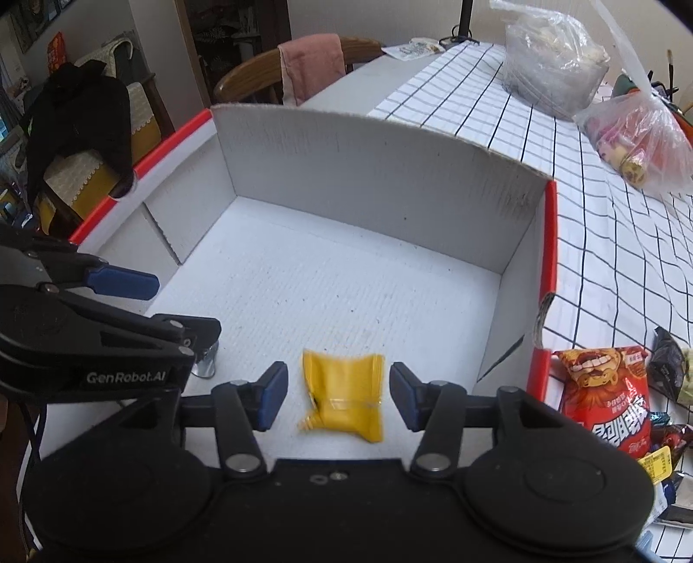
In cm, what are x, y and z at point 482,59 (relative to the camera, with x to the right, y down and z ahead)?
(31.8, -52.6, 52.7)

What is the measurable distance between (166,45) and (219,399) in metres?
2.090

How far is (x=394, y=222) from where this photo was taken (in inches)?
10.32

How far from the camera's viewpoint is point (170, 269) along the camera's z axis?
26.4 cm

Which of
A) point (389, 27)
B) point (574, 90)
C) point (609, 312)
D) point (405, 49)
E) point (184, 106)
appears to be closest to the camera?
point (609, 312)

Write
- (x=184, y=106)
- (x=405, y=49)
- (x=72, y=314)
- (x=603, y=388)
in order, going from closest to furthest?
(x=72, y=314) → (x=603, y=388) → (x=405, y=49) → (x=184, y=106)

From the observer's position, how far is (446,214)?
229 mm

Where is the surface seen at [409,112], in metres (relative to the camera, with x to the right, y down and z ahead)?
(0.100, -0.260, 0.402)

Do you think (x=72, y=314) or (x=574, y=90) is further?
(x=574, y=90)

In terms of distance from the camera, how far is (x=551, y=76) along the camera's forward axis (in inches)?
14.53

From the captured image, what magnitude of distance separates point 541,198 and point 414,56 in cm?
60.2

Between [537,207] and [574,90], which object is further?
[574,90]

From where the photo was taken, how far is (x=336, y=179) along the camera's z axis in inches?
9.87

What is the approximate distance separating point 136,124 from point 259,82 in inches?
47.77

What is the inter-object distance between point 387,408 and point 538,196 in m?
0.172

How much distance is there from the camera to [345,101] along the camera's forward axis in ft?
1.409

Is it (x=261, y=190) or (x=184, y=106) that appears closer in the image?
(x=261, y=190)

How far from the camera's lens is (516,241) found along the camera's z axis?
0.707ft

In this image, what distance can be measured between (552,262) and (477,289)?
11.5cm

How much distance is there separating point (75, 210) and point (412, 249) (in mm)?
1670

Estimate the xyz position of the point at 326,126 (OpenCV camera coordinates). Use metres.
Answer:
(-0.010, -0.123, 0.214)

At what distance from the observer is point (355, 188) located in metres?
0.250

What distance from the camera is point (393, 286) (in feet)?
0.827
